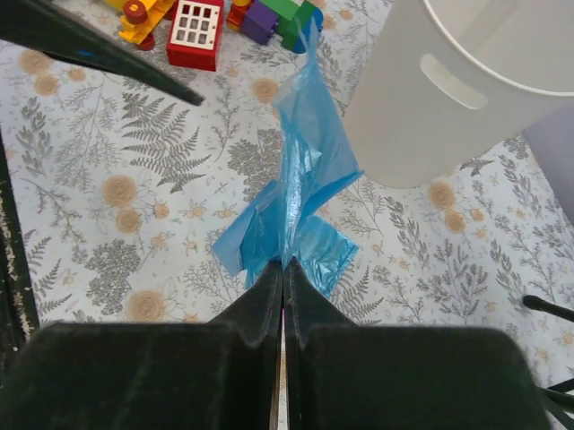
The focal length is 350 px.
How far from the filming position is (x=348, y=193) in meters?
0.472

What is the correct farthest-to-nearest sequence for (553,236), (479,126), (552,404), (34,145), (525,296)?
(553,236), (525,296), (34,145), (552,404), (479,126)

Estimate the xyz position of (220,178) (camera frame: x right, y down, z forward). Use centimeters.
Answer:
(-8.6, -5.1, 45.1)

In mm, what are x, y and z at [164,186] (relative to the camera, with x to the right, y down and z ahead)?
(-153, -40, 438)

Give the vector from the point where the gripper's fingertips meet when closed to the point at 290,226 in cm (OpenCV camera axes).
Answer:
(0.2, -1.6, -1.7)

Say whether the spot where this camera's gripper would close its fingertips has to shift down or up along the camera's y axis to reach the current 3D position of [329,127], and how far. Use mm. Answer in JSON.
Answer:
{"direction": "up", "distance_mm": 56}

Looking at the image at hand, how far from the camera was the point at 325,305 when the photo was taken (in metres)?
0.092

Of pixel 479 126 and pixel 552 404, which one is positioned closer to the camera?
pixel 479 126

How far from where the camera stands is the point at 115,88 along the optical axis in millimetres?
462

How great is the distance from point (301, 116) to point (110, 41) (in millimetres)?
76

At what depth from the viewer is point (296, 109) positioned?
13.9cm

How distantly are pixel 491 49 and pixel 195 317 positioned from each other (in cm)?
46.2

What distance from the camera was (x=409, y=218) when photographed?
47.6 cm

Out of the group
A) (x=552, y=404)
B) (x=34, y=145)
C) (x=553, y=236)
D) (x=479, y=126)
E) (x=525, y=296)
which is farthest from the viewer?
(x=553, y=236)

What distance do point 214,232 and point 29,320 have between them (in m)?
0.223

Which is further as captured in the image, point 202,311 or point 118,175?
point 118,175

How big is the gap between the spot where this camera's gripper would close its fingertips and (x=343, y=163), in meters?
0.050

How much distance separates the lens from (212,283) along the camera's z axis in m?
0.416

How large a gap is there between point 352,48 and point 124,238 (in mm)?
425

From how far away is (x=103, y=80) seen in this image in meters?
0.463

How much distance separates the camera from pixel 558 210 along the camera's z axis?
20.30 inches

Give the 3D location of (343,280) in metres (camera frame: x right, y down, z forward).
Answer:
(0.071, 0.077, 0.441)

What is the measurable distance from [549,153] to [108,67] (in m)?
0.606

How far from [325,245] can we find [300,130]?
0.318 meters

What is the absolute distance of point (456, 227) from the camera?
0.483m

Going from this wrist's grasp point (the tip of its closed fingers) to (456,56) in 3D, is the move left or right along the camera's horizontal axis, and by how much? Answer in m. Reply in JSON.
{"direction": "right", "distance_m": 0.123}
